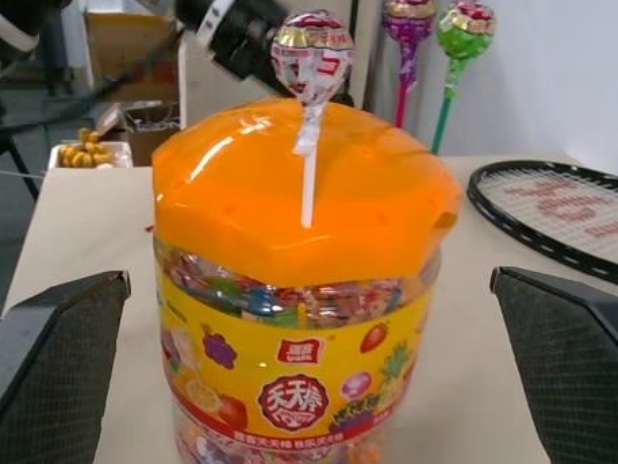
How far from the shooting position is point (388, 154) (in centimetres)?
23.2

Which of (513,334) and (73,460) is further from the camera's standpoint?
(513,334)

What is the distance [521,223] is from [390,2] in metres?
0.368

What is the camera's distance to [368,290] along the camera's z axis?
0.217 m

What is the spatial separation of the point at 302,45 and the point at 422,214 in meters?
0.089

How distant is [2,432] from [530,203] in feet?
2.295

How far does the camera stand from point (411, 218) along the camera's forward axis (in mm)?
216

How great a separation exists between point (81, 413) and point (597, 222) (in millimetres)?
686

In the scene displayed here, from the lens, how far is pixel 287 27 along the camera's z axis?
0.167 metres

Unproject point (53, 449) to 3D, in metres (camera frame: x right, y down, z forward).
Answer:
(-0.033, 0.028, 0.066)

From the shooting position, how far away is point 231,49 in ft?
1.223

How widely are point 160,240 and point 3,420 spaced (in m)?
0.182

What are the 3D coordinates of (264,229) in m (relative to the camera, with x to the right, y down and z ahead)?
(-0.017, -0.001, 0.201)

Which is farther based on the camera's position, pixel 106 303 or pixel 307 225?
pixel 307 225

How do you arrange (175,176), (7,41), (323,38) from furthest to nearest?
1. (7,41)
2. (175,176)
3. (323,38)

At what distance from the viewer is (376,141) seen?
0.785 feet

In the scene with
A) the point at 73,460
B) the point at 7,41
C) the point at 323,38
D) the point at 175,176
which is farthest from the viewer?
the point at 7,41

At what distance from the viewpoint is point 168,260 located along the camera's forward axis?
0.769 ft

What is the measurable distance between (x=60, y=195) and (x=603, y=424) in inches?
24.39

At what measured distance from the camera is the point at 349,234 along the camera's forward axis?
203mm

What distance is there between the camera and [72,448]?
0.072 metres

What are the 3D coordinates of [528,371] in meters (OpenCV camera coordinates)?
(0.038, 0.024, 0.092)

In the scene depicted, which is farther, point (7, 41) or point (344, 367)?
point (7, 41)
